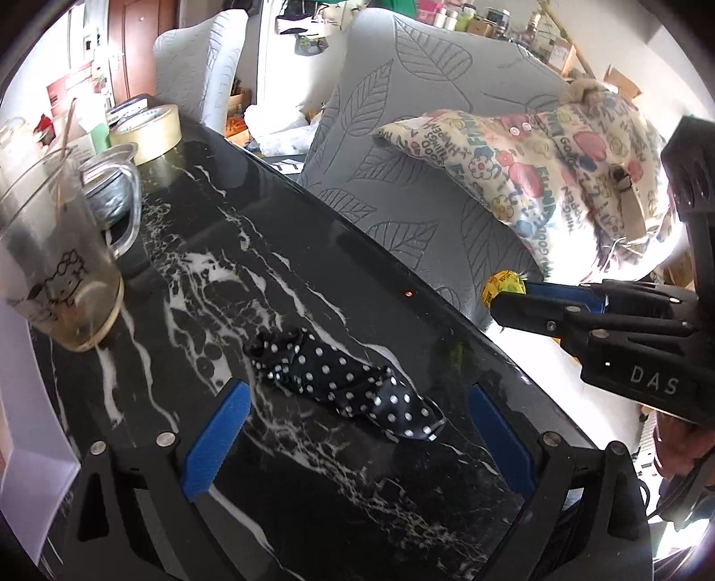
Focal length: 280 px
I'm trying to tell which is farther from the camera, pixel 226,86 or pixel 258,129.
I'd go with pixel 258,129.
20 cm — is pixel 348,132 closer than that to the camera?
no
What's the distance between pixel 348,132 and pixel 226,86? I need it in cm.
Around 25.2 cm.
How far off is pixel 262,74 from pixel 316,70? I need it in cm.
I'd say 42.9 cm.
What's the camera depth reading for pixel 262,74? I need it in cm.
Estimated at 123.3 cm.
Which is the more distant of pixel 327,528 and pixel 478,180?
Pixel 478,180 lies farther out.
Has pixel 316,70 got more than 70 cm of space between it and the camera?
yes
